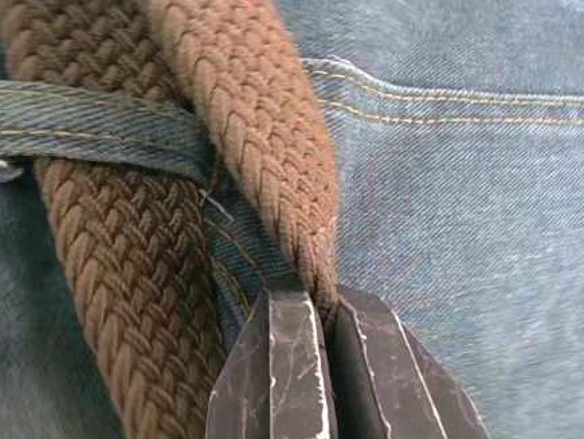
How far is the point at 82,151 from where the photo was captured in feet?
0.299

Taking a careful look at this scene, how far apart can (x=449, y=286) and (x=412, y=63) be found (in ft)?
0.204

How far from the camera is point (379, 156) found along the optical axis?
5.32 inches

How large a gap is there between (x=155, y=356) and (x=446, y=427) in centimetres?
4.9

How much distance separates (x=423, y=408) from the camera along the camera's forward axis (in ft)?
0.207

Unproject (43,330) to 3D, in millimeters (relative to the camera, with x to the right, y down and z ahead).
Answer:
(-45, 20, 94)

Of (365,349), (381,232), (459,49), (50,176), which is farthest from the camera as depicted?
(459,49)

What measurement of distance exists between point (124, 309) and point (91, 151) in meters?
0.028

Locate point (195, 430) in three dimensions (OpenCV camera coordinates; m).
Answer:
(-0.016, 0.035, 0.087)

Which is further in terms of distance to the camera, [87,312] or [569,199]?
[569,199]

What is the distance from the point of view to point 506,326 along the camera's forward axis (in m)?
0.146

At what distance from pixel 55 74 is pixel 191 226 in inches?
1.43

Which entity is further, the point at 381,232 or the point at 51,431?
the point at 381,232

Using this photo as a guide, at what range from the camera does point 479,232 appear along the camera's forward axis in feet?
0.485

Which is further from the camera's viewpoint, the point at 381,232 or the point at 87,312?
the point at 381,232

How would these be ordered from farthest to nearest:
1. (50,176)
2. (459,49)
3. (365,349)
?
1. (459,49)
2. (50,176)
3. (365,349)

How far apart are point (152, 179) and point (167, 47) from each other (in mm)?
24

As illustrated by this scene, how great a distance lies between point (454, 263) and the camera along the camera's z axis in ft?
0.463

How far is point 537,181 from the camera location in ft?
0.537

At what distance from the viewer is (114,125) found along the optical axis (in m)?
0.094

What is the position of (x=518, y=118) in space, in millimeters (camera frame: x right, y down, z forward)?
(70, -31, 165)

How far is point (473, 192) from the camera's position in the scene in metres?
0.150

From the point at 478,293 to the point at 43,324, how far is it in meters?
0.107
